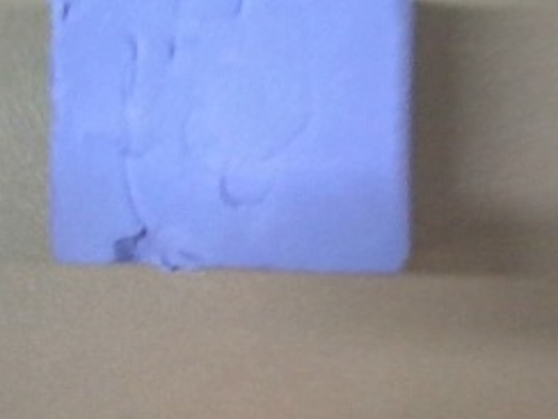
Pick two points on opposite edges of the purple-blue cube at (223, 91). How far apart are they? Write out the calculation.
Physical size ≈ 6.1 cm
Edges: (53, 91), (408, 91)
Size in the image = 408 - 53 = 355 px
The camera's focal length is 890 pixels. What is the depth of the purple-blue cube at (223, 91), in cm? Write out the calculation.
Distance = focal length × physical size / size in the image = 890 × 6.1 / 355 = 15.3 cm
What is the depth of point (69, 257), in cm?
15.6
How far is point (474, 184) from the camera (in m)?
0.207
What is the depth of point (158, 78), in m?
0.151
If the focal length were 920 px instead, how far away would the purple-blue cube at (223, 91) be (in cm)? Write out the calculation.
Distance = focal length × physical size / size in the image = 920 × 6.1 / 355 = 15.8 cm
